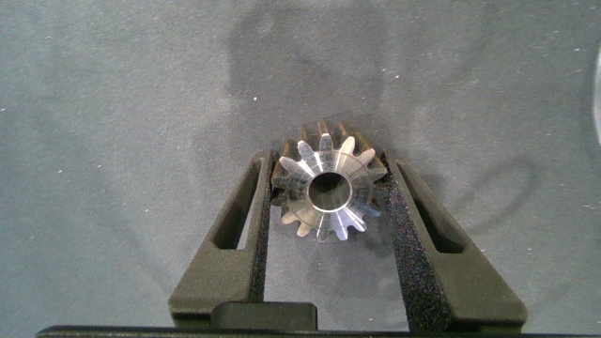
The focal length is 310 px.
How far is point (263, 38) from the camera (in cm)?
11.6
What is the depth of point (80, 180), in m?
0.136
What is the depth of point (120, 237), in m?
0.146
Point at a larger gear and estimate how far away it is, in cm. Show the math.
Location: (320, 174)
Opposite edges: (332, 140), (334, 231)
Apparent size = sqrt((334 - 332)**2 + (231 - 140)**2) = 91 px
True size ~ 3.5 cm
Depth = focal length * true size / apparent size = 310 * 3.5 / 91 = 11.9 cm
